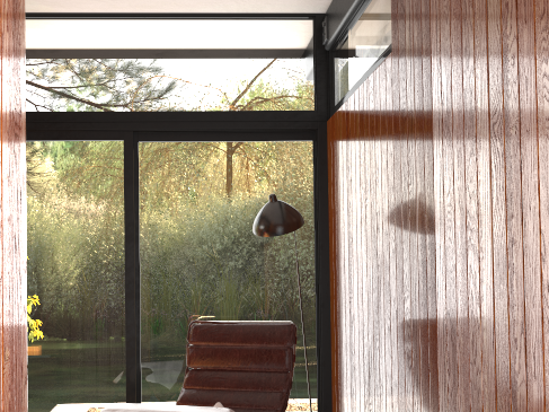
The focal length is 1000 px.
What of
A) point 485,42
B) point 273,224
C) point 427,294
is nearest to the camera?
point 485,42

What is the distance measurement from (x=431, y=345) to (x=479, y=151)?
0.82 meters

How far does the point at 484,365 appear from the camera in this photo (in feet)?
9.10

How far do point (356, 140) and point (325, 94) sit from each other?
99 cm

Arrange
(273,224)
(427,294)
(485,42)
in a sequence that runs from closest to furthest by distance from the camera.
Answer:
1. (485,42)
2. (427,294)
3. (273,224)

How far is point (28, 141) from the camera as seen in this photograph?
547 centimetres

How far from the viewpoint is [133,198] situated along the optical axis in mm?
5496

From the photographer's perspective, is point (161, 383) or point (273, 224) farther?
point (161, 383)

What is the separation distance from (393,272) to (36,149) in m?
2.43

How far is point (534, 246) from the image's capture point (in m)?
2.39

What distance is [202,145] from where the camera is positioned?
5.60 m

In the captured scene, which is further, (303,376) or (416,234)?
(303,376)

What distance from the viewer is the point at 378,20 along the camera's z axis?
437 centimetres

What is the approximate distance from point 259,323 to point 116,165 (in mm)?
1260

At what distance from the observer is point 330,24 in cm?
543

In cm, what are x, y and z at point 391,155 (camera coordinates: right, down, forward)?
(46, -20, 395)

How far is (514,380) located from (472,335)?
36 cm

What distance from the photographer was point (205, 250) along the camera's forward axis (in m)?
5.56

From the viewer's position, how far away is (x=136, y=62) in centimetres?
556

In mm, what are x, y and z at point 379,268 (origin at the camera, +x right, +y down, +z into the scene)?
(438, 260, 4196)

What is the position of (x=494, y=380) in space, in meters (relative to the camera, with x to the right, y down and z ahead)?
(0.59, 0.47, 2.69)

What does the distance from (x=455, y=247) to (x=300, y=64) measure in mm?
2776
